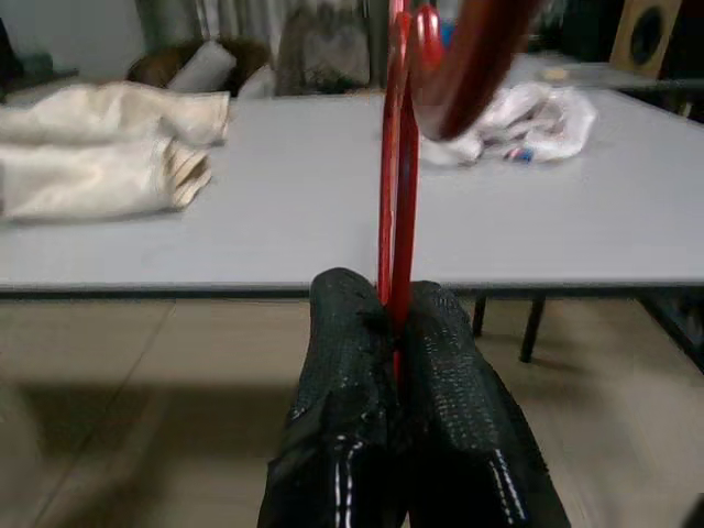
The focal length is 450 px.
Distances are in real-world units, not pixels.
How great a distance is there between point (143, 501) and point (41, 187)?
0.754 m

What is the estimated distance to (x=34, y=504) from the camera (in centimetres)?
93.3

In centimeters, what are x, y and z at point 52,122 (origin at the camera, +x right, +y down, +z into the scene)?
(-34.2, -15.5, 50.9)

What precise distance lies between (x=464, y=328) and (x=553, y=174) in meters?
0.478

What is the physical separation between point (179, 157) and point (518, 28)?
1.603ft

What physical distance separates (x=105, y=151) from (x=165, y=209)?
0.110 m

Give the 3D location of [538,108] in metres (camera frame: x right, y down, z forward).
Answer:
(0.237, -0.190, 0.562)

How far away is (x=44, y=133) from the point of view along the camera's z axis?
498mm

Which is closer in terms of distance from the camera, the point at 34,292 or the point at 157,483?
the point at 34,292

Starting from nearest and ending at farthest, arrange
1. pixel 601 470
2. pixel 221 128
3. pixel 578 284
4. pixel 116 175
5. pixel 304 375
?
pixel 304 375
pixel 578 284
pixel 116 175
pixel 221 128
pixel 601 470

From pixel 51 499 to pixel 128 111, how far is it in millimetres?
848

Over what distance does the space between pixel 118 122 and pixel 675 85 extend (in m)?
0.987

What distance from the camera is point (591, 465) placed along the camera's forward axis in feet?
3.032

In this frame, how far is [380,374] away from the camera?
6.3 centimetres

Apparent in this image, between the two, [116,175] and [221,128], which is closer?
[116,175]

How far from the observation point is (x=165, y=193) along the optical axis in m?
0.444

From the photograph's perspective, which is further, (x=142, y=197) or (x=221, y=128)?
(x=221, y=128)

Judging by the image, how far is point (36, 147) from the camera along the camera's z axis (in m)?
0.451

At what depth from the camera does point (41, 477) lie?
0.978m

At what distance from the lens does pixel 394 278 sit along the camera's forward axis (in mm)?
80

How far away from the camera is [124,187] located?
1.466ft

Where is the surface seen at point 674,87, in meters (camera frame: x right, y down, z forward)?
(0.630, -0.332, 0.864)

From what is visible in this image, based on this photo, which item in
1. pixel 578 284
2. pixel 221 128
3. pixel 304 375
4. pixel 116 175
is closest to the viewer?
pixel 304 375
